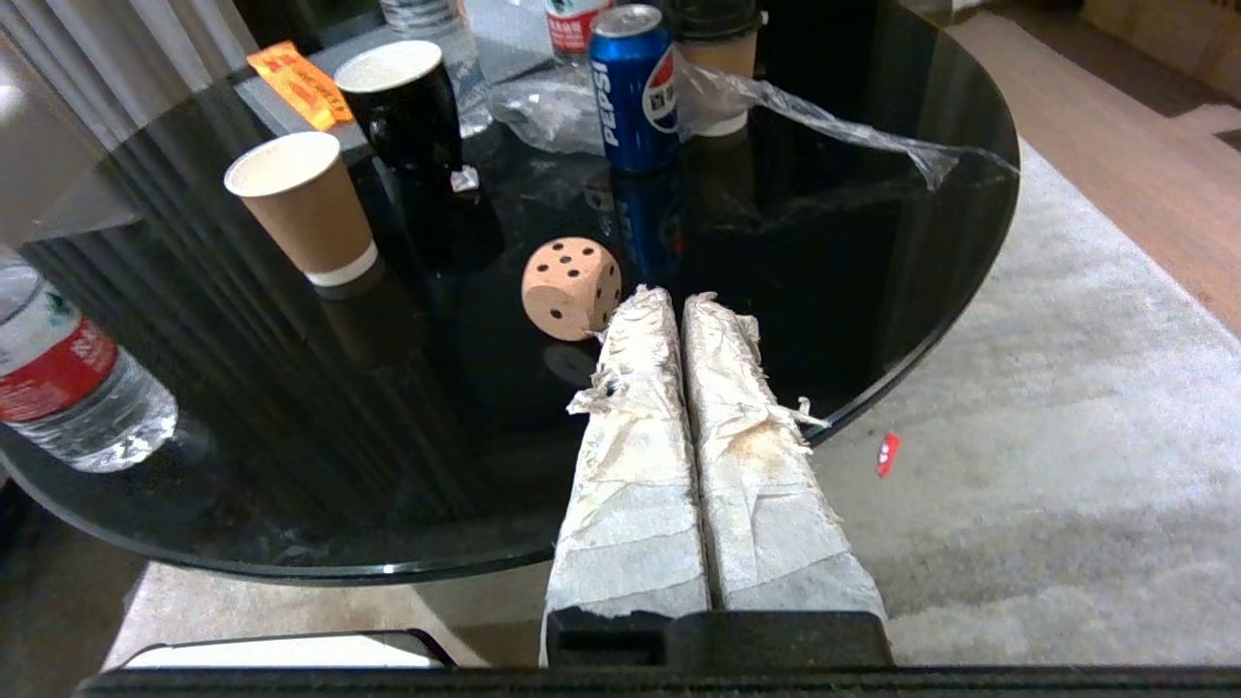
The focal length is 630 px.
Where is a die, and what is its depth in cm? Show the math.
Location: (572, 287)
Edges: (571, 237), (571, 341)
Size in the image = 341 − 237 = 104 px
Actual size ≈ 7.0 cm
Depth = focal length × actual size / size in the image = 630 × 7.0 / 104 = 42.4 cm
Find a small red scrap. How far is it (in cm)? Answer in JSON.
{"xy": [886, 454], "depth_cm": 82.0}
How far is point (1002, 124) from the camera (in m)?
0.52
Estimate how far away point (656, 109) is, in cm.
50.9
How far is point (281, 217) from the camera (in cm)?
44.5
